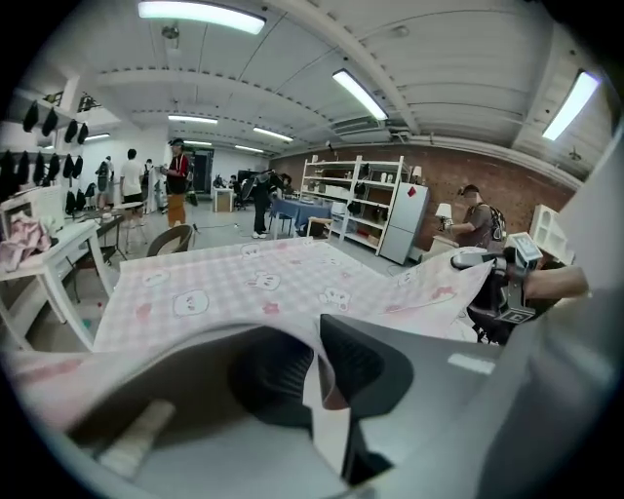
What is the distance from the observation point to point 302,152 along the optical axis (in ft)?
16.368

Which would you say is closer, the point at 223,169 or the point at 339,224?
the point at 339,224

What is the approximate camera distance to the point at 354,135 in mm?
3058

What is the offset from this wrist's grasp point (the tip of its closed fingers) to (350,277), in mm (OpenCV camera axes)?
(110, 44, 348)

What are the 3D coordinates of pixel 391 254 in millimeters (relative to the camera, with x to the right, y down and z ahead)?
(1557, 159, 2740)

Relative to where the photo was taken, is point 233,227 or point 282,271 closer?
point 282,271

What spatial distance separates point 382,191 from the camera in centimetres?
314.4

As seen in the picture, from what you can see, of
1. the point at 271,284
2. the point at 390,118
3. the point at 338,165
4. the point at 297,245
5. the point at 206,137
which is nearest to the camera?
the point at 271,284

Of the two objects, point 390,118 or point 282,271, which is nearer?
point 282,271

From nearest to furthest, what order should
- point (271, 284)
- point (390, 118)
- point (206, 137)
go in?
point (271, 284), point (390, 118), point (206, 137)

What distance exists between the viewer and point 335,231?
365.4 cm

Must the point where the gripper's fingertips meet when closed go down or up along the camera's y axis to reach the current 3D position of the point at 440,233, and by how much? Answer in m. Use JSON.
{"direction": "up", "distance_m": 0.327}

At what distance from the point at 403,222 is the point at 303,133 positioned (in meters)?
3.899

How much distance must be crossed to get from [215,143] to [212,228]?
4449 mm

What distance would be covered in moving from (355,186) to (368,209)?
0.642 m

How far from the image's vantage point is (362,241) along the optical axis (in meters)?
3.183

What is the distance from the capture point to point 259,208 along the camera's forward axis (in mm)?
2600

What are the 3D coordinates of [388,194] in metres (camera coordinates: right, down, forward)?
(1.709, -1.204, 3.042)

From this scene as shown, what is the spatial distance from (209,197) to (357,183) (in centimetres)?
596.1

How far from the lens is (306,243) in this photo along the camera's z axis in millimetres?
655

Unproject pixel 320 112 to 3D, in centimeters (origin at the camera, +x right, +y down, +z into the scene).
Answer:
(15.0, -308.5, 266.4)

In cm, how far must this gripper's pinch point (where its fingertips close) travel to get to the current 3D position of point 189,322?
25.8

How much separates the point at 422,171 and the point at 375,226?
161.7 cm

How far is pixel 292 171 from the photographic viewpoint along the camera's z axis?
5539mm

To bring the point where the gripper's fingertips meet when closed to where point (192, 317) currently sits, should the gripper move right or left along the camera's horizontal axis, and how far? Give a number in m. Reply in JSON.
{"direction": "left", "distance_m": 0.227}

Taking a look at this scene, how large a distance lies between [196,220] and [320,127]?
3.980 meters

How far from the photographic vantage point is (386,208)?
8.888ft
